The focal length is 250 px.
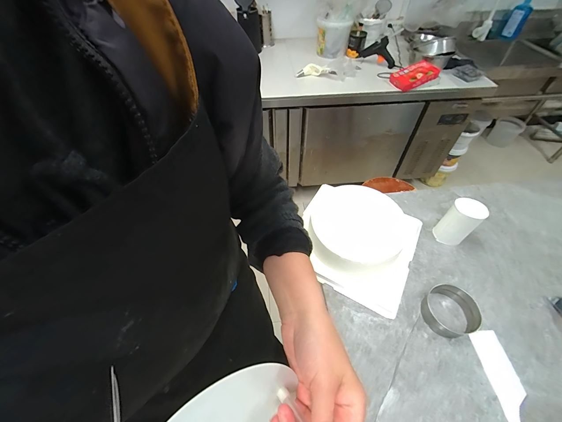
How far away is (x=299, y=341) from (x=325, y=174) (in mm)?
1426

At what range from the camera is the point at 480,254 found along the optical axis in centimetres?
71.3

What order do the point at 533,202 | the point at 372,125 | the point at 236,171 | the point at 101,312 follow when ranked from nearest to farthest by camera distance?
the point at 101,312 < the point at 236,171 < the point at 533,202 < the point at 372,125

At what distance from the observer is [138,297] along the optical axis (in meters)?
0.163

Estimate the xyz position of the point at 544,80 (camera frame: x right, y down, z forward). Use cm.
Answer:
(174.9, -86.5, 167.1)

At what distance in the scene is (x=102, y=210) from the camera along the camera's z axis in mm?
120

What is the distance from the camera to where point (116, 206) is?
12.4 cm

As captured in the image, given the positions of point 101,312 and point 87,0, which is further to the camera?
point 101,312

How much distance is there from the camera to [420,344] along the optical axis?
56.7 cm

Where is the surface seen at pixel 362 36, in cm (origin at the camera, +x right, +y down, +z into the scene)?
(46.5, -98.9, 143.0)

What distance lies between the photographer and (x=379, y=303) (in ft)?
1.969

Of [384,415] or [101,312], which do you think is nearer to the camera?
[101,312]

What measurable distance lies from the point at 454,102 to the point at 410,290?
1238mm

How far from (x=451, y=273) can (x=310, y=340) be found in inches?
24.40

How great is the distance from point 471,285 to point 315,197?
1.654ft

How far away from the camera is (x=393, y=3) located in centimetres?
157.6

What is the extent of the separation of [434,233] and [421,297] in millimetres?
214

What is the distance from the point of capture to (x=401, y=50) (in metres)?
1.545

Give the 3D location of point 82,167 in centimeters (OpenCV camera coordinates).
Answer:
(-10.5, -2.3, 13.4)

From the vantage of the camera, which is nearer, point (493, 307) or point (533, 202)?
point (493, 307)

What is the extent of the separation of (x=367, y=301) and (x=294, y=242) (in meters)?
0.401

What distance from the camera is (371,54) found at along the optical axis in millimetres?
1428

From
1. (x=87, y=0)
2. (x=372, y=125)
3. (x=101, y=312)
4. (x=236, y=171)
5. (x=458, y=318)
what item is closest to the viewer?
(x=87, y=0)
